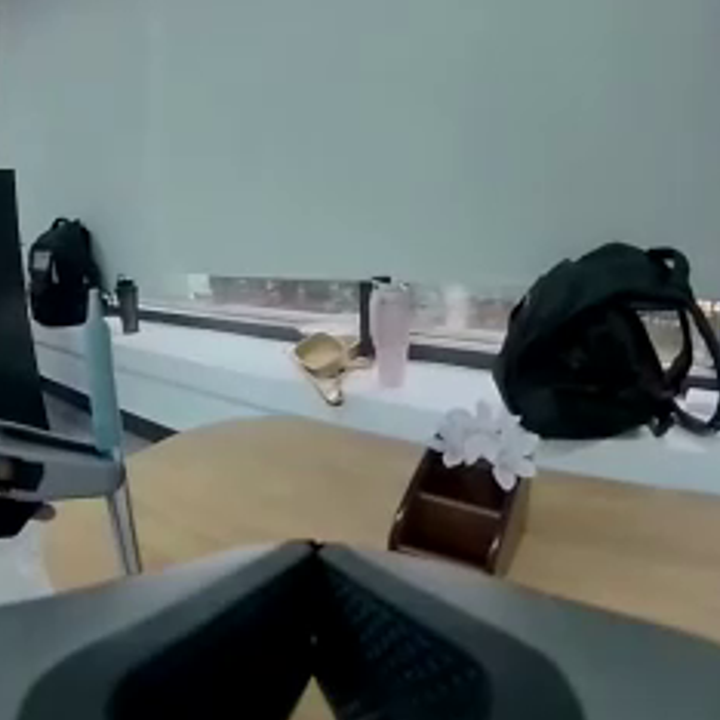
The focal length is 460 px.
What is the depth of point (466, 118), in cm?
103.0
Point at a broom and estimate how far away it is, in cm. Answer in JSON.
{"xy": [106, 380], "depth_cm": 31.7}
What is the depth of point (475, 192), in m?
1.062
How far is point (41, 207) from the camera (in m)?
2.207
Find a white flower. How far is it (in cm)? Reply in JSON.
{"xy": [487, 438], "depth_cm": 45.9}
